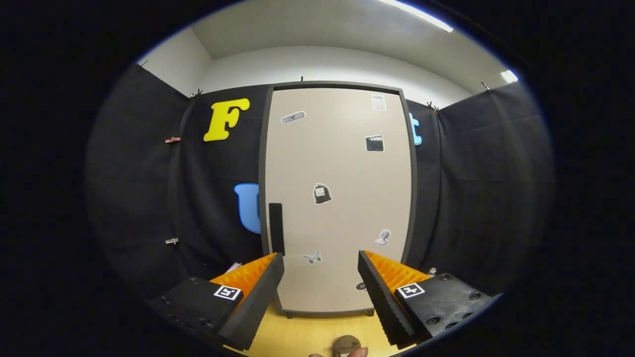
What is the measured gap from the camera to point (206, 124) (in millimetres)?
760

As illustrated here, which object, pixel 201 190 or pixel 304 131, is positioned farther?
pixel 201 190

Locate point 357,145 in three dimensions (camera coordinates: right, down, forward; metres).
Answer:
(0.084, -0.106, 0.360)

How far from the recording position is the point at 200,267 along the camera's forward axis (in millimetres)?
713

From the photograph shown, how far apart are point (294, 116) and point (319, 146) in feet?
0.353

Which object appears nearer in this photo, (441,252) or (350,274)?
(350,274)

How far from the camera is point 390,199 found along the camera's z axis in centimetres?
36.1

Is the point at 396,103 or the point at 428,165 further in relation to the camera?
the point at 428,165

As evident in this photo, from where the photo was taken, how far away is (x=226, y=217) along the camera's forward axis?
78.2cm

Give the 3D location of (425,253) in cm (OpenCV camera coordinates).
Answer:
(78.1, 58.4, 93.1)

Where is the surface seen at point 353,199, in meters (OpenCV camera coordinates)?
(0.073, 0.037, 0.362)

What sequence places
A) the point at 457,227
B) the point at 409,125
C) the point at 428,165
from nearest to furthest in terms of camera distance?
the point at 409,125 < the point at 457,227 < the point at 428,165

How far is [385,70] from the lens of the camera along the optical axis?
40.44 inches

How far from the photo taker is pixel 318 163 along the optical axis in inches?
14.24

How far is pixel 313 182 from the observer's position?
0.362m

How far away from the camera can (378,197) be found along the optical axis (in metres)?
0.361

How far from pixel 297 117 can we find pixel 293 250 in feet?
1.224

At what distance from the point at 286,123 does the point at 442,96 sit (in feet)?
5.651

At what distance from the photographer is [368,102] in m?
0.358

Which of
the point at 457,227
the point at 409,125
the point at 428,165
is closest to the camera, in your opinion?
the point at 409,125

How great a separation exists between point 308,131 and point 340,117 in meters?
0.087

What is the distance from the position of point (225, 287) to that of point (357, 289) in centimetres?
45.3

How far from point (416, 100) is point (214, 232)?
73.96 inches
